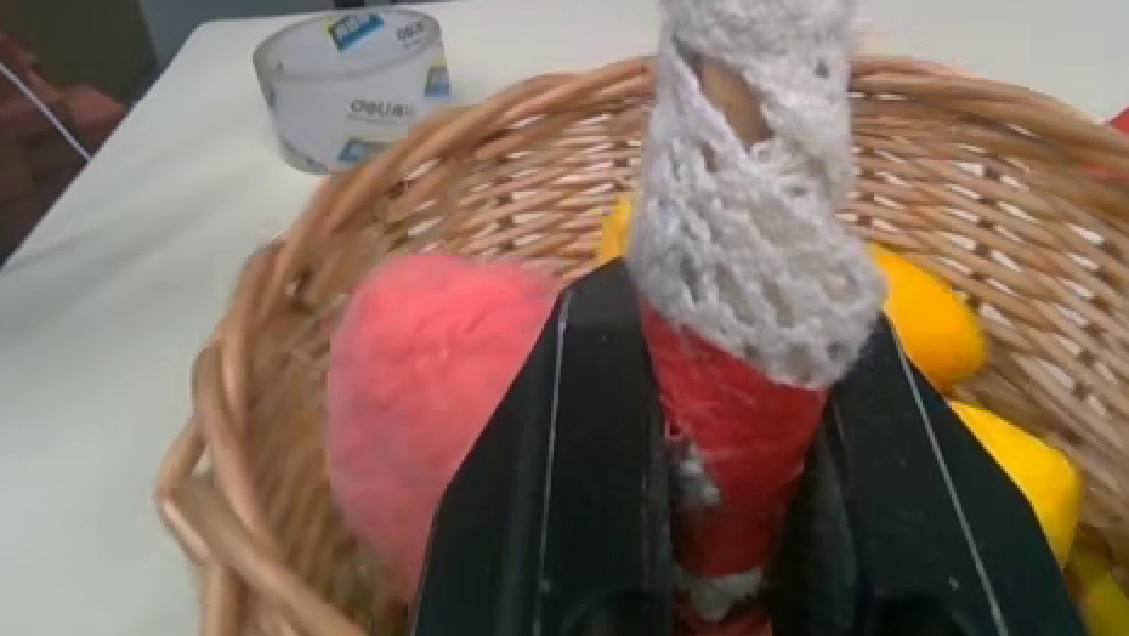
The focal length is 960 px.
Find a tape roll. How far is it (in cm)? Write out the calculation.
Pixel: (350, 83)
Edge pixels: (270, 112), (443, 55)
Apparent size = sqrt((443 - 270)^2 + (112 - 55)^2) = 182 px
Real size ≈ 8.0 cm
Distance from the camera = focal length * real size / apparent size = 960 * 8.0 / 182 = 42.2 cm
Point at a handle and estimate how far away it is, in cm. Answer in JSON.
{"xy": [729, 438], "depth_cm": 6.5}
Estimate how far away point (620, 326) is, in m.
0.071
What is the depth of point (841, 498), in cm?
6.1
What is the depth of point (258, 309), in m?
0.174
